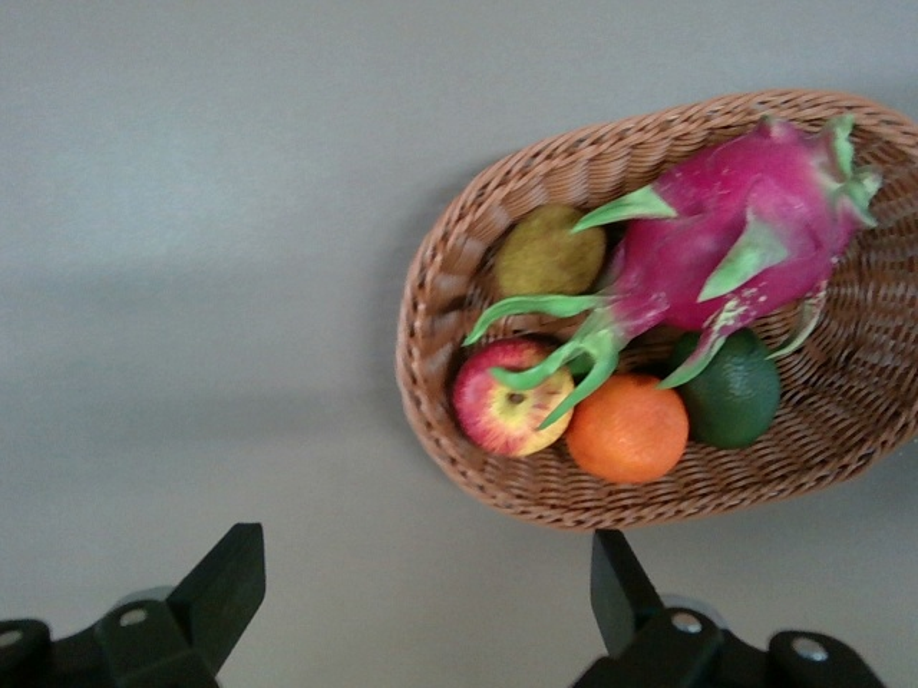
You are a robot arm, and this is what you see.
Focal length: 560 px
**Judging by the photo, are the gripper fingertips left of the apple or right of it?**
left

**what's the camera-frame offset from the basket at 439,293 to the apple at 505,409 (left/right, up/down, forward/back)? In cm, please.**
right: 3.8 cm, down: 6.7 cm and back: 0.2 cm

